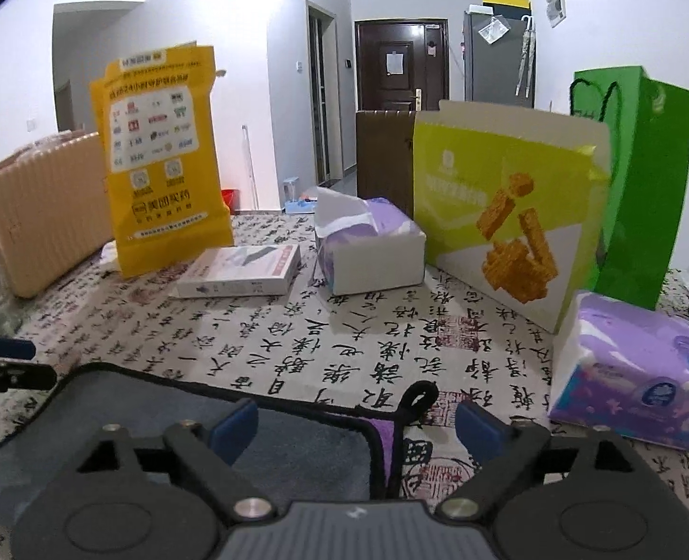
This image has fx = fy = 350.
<question>Point to a purple tissue pack, then give the depth in centimeters. Answer 'absent' if you can't see it.</question>
<answer>(641, 373), 15.2 cm</answer>
<question>Where in the image can you see a green bag? Answer 'absent' if you can't see it.</question>
<answer>(641, 183)</answer>
